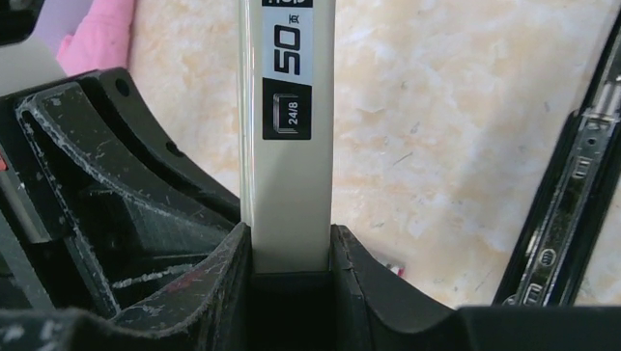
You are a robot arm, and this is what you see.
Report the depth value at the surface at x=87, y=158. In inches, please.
5.5 in

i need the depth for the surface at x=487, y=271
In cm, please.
28.2 cm

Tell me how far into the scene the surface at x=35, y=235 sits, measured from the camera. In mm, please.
144 mm

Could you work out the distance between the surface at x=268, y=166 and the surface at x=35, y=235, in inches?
3.6 in

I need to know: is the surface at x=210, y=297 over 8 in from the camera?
no

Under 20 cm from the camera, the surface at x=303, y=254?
yes

